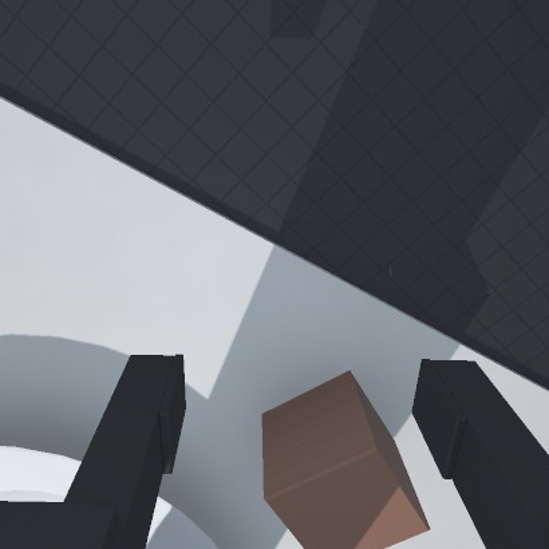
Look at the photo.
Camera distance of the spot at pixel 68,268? approx. 17 centimetres
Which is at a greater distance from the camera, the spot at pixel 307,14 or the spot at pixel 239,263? the spot at pixel 239,263
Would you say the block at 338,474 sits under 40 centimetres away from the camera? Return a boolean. true
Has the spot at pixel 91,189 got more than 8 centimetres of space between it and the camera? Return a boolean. true
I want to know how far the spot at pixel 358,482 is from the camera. approx. 16 centimetres
